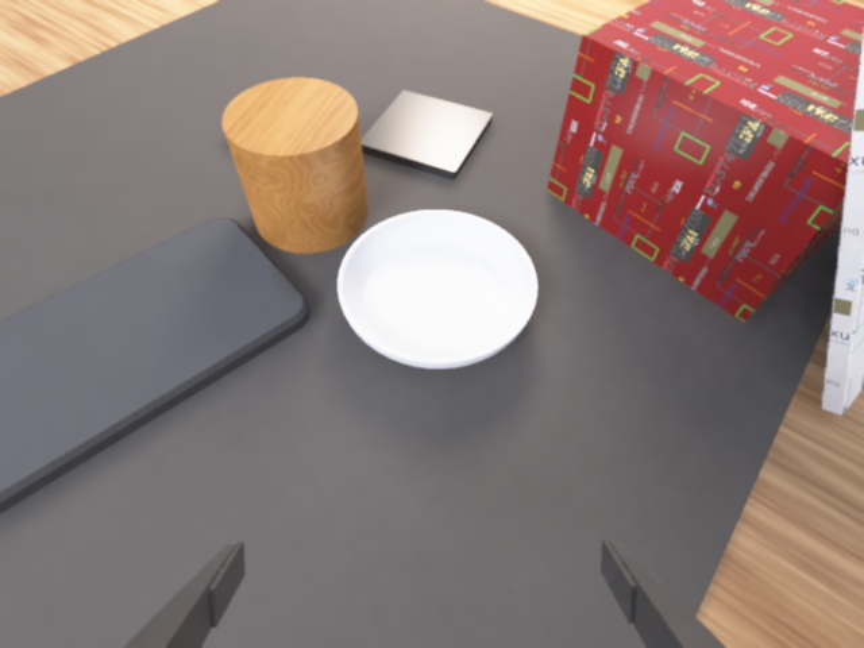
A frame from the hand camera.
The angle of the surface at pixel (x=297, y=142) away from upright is 90°.
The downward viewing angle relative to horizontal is 54°.
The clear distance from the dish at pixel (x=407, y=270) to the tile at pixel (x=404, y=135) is 4.0 centimetres.
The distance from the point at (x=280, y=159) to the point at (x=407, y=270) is 6.5 centimetres.
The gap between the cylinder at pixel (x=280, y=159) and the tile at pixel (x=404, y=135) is 2.3 centimetres.
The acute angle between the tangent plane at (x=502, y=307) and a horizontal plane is 0°.
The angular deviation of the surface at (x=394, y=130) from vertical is 90°.
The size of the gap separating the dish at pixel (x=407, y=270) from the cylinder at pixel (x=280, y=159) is 1.5 centimetres.
